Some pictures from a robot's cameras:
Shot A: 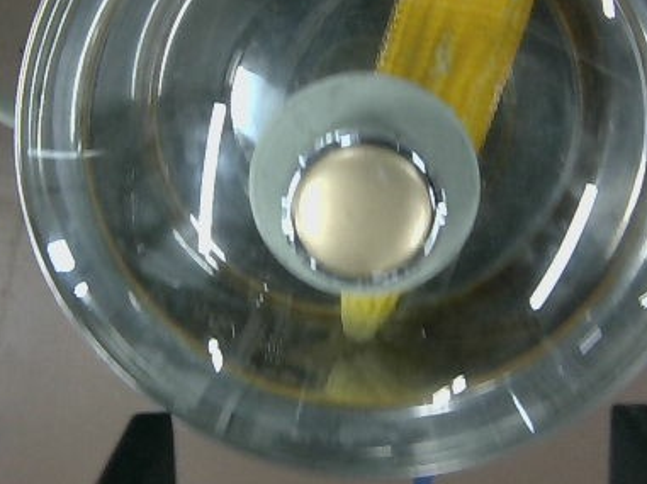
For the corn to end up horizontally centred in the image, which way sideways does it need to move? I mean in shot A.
left

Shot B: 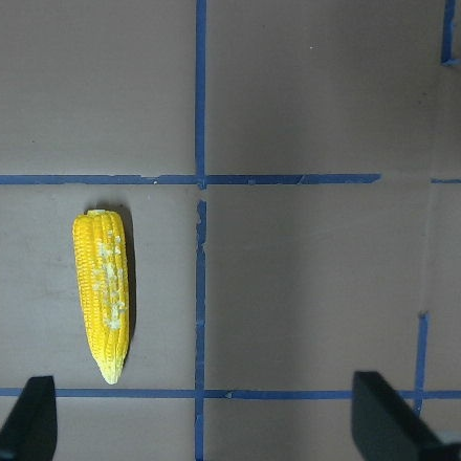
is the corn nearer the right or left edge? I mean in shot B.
left

